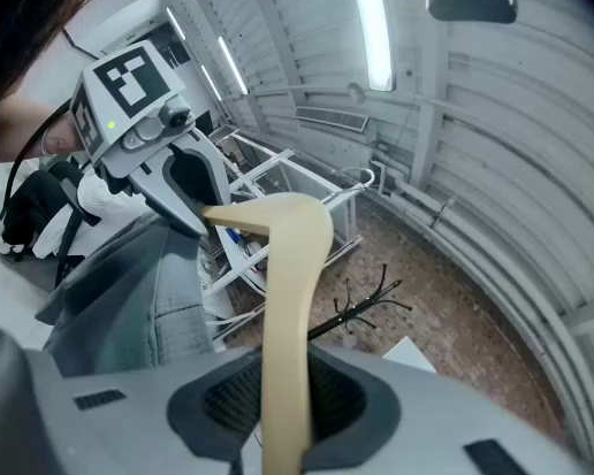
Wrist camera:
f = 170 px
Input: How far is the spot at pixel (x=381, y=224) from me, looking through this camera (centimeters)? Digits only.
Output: 172.0
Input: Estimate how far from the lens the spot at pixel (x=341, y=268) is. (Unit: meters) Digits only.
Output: 1.565
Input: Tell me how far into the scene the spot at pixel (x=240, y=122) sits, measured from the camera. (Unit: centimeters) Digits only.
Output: 445.7
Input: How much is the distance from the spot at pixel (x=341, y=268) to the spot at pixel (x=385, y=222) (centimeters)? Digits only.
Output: 69.4
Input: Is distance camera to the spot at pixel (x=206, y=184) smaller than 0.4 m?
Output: yep
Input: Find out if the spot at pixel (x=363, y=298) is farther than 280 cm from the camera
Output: nope
